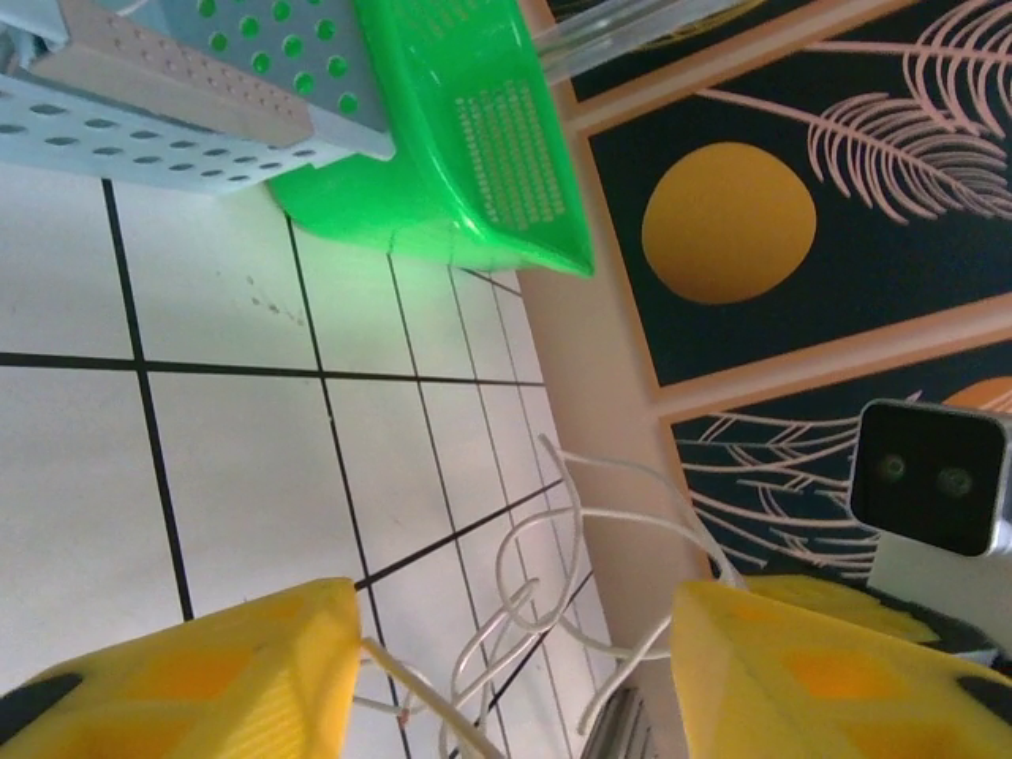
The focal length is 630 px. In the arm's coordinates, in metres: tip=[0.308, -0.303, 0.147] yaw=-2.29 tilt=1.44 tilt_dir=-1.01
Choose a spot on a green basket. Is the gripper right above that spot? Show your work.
Green basket: pixel (402, 204)
Spot straight below the gripper: left of the picture
Gap right in the picture ≈ 0.024 m
Gap up in the picture ≈ 0.207 m
Picture right, in the arm's axes = (cos(yaw), sin(yaw)) = (cos(-2.29), sin(-2.29)) = (-0.659, -0.752)
Picture up, in the arm's axes = (-sin(yaw), cos(yaw)) = (0.752, -0.659)
Move = gap right · picture right + gap up · picture up = 0.024 · (-0.659, -0.752) + 0.207 · (0.752, -0.659) = (0.140, -0.154) m
Goal = tip + move = (0.308, -0.303) + (0.140, -0.154) = (0.448, -0.457) m
Length of the move = √(0.140² + (-0.154)²) = 0.208 m
Lined up (within 0.02 m)? 0.208 ≥ 0.02, so no
